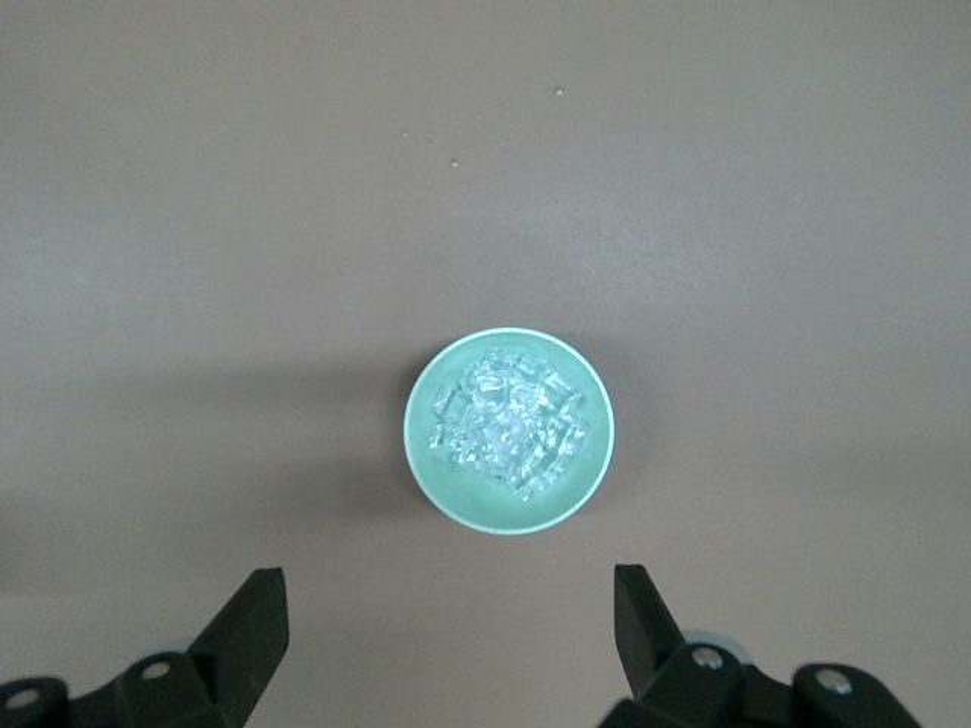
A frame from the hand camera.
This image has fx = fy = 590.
Would the bowl make it through a 7.5 inches-wide passage? -> yep
Tell me how far into the scene the bowl sits, measured from the camera. Measure in inches. -> 15.7 inches
